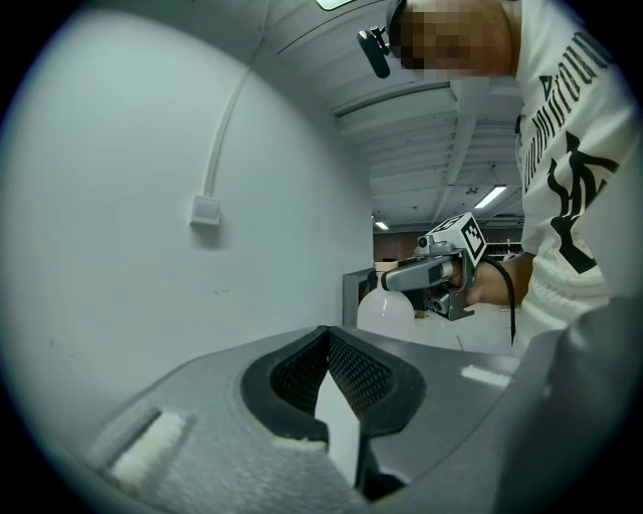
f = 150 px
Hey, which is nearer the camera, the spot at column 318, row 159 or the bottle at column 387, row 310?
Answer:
The bottle at column 387, row 310
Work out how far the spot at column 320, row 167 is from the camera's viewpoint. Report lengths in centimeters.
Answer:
About 100.1 centimeters
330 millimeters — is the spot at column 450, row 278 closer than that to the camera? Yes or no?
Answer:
Yes
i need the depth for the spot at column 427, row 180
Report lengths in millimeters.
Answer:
About 2369 millimeters
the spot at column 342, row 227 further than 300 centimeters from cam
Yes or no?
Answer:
No
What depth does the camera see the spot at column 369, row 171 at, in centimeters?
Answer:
About 212.9 centimeters
